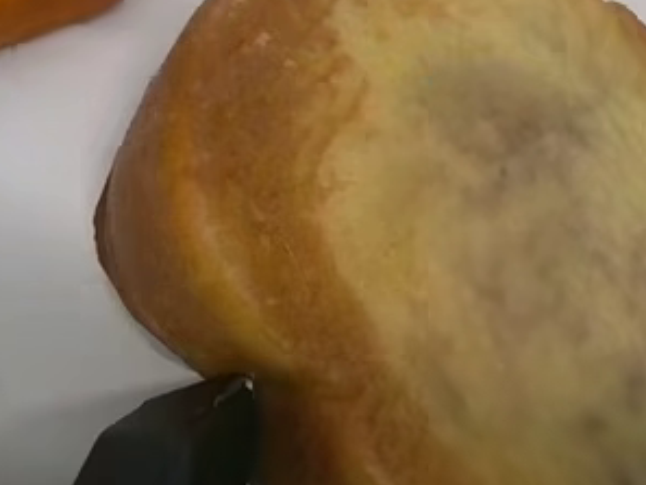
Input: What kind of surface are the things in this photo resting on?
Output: They are on a plain, smooth white or light grey surface.
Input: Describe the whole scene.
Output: A large, rounded item that looks like bread or another baked food fills most of the view, with a browned edge and a paler yellowish area marked by greyish patches. A dark, angular tip touches or overlaps its edge at the bottom, and part of an orange object shows in the top left corner. The background is plain and pale.
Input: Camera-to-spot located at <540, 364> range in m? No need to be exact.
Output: 0.10 m
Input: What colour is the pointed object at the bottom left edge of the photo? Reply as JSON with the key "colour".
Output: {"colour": "black"}
